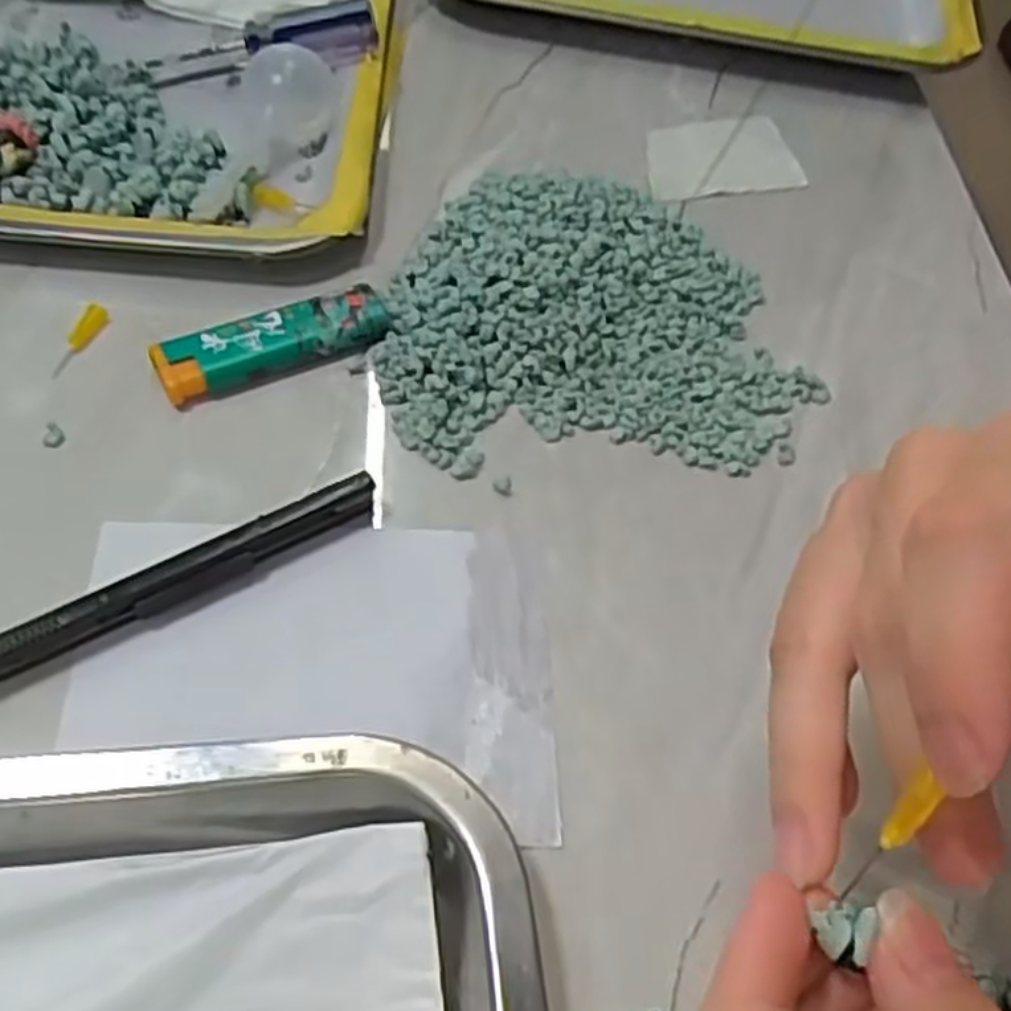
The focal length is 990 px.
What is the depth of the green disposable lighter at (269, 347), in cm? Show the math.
Endpoints: (158, 378), (387, 305)
Real size: about 8.2 cm
Apparent size = sqrt((387 - 158)^2 + (378 - 305)^2) = 240 px
Depth = focal length * real size / apparent size = 990 * 8.2 / 240 = 33.8 cm
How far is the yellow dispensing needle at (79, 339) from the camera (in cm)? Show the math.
Endpoints: (109, 312), (54, 374)
Real size: about 2.8 cm
Apparent size = sqrt((109 - 54)^2 + (374 - 312)^2) = 83 px
Depth = focal length * real size / apparent size = 990 * 2.8 / 83 = 33.4 cm
